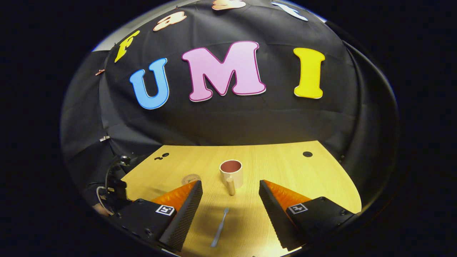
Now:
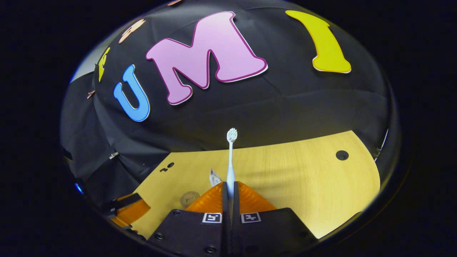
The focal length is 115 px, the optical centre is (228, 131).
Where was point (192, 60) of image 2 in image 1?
[219, 73]
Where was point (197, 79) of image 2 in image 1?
[219, 87]
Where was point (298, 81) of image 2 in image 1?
[282, 101]
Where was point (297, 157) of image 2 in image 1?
[275, 153]
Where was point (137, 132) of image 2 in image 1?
[138, 119]
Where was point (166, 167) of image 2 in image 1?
[161, 156]
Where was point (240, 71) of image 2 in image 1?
[248, 89]
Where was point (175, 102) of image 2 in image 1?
[195, 99]
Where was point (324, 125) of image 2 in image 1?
[295, 133]
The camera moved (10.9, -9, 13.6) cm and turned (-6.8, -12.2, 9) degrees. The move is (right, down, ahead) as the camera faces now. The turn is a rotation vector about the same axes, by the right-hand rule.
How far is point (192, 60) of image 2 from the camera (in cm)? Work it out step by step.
Same point in image 1: (219, 73)
Lens distortion: too large to triangulate
Estimated depth: about 26.2 cm
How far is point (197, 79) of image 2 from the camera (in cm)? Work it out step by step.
Same point in image 1: (219, 87)
Lens distortion: too large to triangulate
Estimated depth: about 30.2 cm
